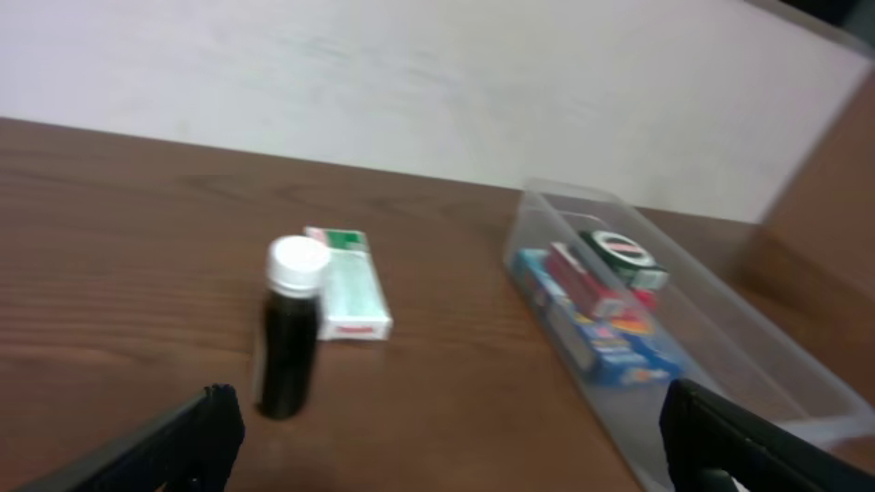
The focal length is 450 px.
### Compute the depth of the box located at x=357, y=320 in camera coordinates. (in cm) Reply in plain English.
Along the camera's viewing axis, the box located at x=357, y=320 is 32.9 cm out.

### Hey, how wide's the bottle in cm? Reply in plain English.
The real width of the bottle is roughly 2.9 cm.

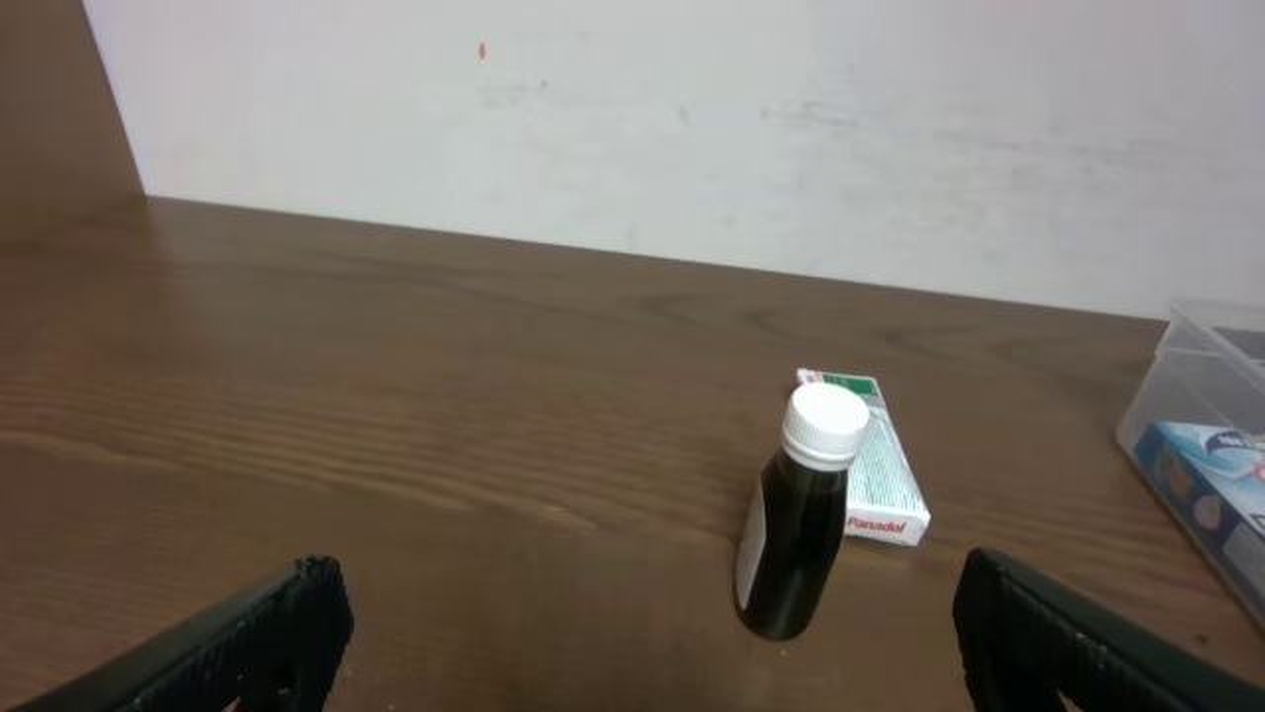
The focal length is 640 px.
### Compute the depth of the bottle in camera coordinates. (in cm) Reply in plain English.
Along the camera's viewing axis, the bottle is 24.7 cm out.

